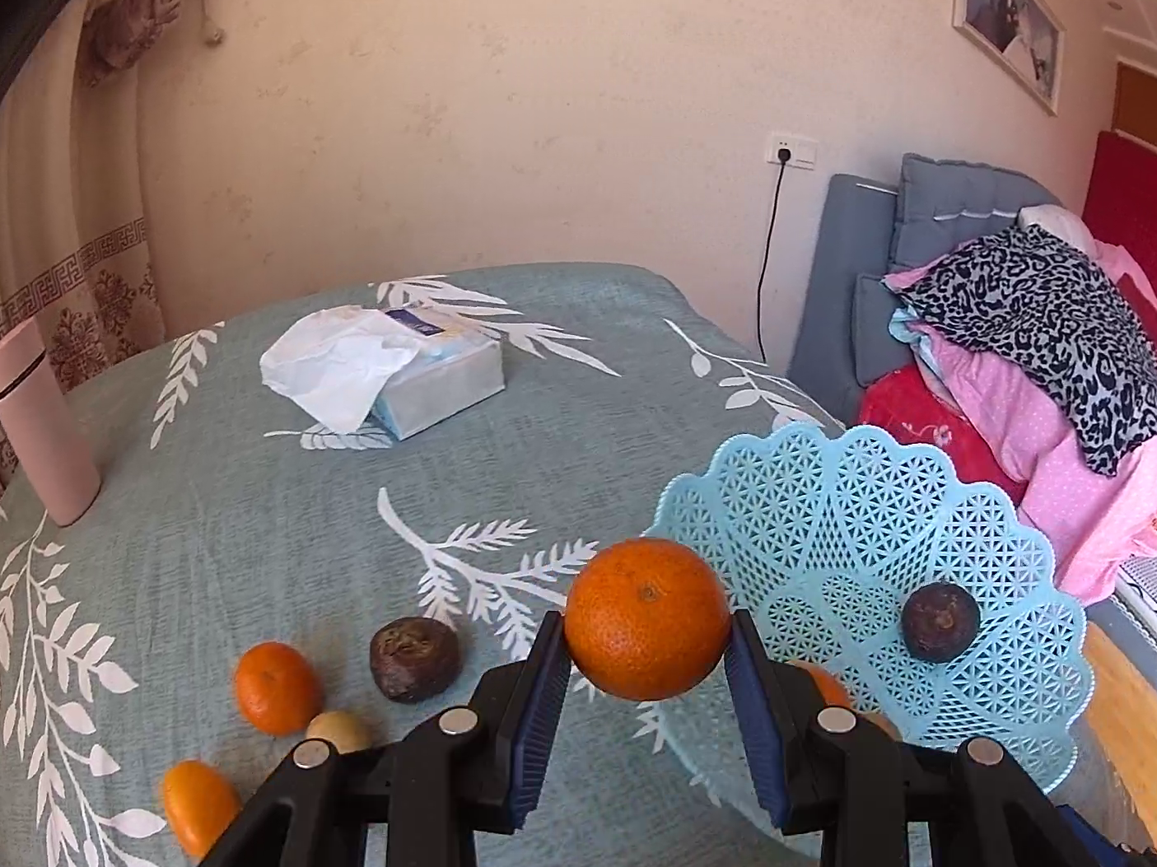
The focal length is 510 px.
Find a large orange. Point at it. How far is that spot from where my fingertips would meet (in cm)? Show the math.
Where the fingertips would meet: pixel (645, 628), depth ≈ 13.1 cm
Large orange: pixel (645, 611), depth ≈ 10.2 cm
Ahead = object depth − fingertip depth = 10.2 − 13.1 = -2.9 cm
Right of the fingertips ≈ 0.0 cm
Down from the fingertips ≈ -1.1 cm
Straight-line distance = √(ahead² + right² + down²) = √((-2.9)² + 0.0² + (-1.1)²) = 3.1 cm
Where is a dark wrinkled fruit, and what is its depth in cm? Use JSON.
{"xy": [942, 618], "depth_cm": 20.5}
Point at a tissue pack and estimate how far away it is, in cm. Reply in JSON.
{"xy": [453, 373], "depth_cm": 30.7}
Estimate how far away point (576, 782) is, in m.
0.171
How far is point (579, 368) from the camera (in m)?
0.385
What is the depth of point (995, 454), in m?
1.032
